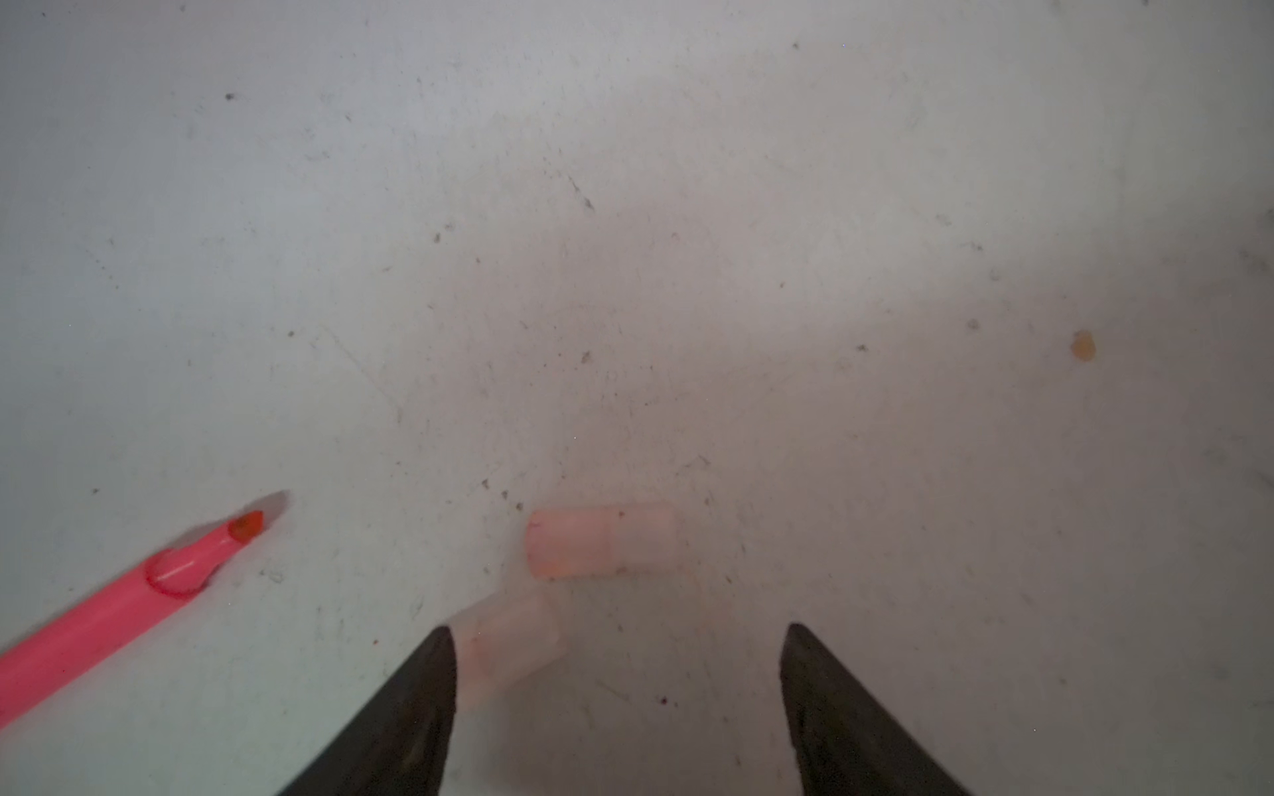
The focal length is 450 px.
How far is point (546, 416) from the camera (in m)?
0.13
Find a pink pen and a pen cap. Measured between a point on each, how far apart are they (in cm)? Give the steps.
Pink pen: at (135, 603), depth: about 11.1 cm
Pen cap: at (506, 631), depth: about 11.3 cm
Gap across the image: about 9.2 cm
Depth gap = 11.3 - 11.1 = 0.2 cm
Distance = sqrt(gap across the image^2 + depth gap^2) = sqrt(9.2^2 + 0.2^2) = 9.2 cm
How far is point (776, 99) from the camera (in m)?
0.14
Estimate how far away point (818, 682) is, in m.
0.08
